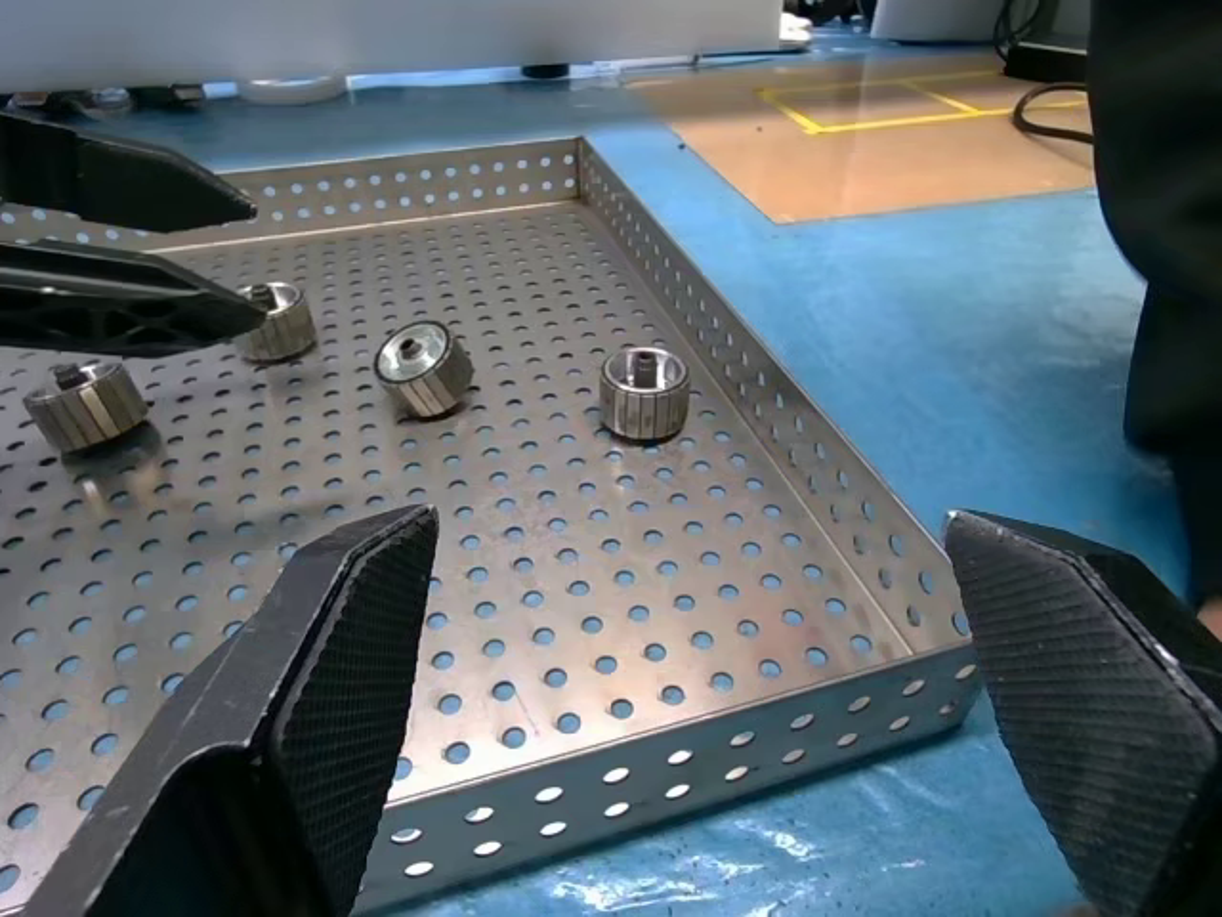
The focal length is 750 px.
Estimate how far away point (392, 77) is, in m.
0.694
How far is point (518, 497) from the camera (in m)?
0.261
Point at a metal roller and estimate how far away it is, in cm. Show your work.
Location: (642, 383)
Edge pixels: (645, 348), (645, 440)
Apparent size = 440 - 348 = 92 px
Actual size ≈ 3.5 cm
Depth = focal length · actual size / apparent size = 750 · 3.5 / 92 = 28.5 cm
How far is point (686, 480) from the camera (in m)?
0.266
